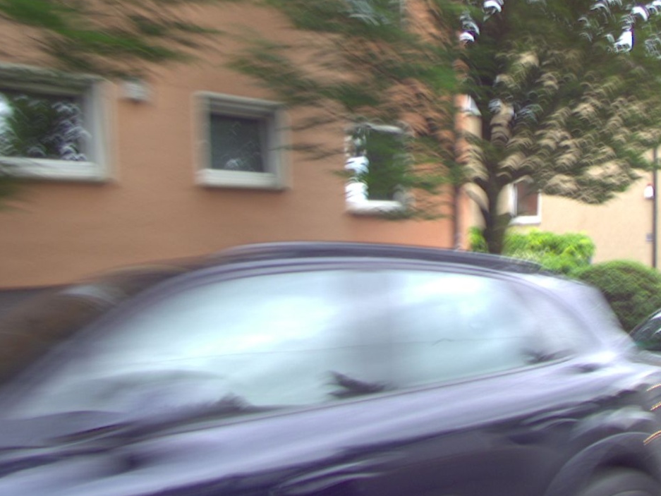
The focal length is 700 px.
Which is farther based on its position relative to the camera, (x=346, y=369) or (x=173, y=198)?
(x=173, y=198)

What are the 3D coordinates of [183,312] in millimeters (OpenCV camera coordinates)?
(-434, 184, 2095)

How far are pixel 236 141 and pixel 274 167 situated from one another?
1.69 metres

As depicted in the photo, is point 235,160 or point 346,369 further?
point 235,160

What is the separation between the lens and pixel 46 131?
1105 centimetres

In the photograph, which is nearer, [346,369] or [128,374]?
[128,374]

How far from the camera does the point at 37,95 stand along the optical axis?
213 inches

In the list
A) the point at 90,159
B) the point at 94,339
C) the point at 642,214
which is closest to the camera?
the point at 94,339

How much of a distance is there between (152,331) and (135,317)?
0.06m

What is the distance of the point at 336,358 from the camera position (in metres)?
3.99

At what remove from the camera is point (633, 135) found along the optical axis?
300 inches

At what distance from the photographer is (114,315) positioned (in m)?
2.10

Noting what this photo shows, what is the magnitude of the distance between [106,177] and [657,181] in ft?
54.7

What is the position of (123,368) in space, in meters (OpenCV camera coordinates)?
(-1.06, 0.60, 3.65)

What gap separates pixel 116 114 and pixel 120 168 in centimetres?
62

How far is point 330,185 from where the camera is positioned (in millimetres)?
10634

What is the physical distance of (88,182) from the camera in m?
8.37

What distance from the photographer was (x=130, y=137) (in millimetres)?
8743

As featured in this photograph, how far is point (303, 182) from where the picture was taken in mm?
10359

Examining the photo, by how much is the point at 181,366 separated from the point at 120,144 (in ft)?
18.9

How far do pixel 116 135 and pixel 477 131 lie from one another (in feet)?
14.4

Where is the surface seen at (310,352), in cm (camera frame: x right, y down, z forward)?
(-12, 59, 411)

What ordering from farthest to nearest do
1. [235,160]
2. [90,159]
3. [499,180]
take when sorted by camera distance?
[235,160]
[90,159]
[499,180]
